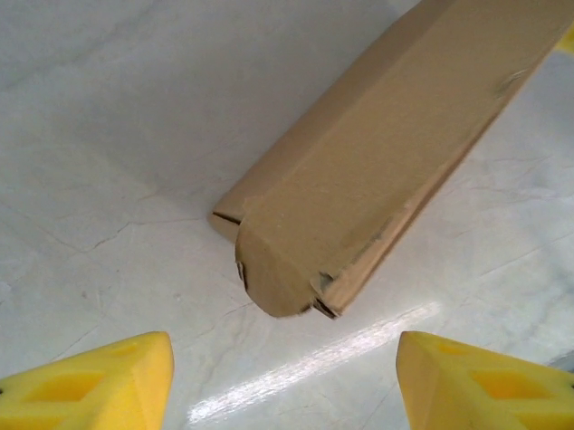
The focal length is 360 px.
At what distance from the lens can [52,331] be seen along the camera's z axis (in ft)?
0.739

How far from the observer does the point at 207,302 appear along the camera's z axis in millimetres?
246

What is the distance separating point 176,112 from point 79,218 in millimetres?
97

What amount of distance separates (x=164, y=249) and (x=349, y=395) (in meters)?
0.172

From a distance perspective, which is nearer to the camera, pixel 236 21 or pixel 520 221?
pixel 236 21

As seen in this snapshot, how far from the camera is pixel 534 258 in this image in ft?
0.985

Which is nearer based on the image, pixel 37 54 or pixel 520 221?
pixel 37 54

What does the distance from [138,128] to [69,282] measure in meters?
0.113

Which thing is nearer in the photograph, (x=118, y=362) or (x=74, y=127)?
(x=118, y=362)

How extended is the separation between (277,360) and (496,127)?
260mm

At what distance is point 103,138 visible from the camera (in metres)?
0.238

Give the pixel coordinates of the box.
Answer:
(387,161)

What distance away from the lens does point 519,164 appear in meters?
0.302

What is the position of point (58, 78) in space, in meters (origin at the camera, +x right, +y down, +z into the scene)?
(-0.154, -0.092, 0.234)

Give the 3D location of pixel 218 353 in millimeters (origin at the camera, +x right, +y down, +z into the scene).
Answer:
(-47, 96, 245)

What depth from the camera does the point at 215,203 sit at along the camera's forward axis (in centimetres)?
25.1

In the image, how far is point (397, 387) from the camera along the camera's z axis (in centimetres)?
27.0

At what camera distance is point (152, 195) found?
24.2cm
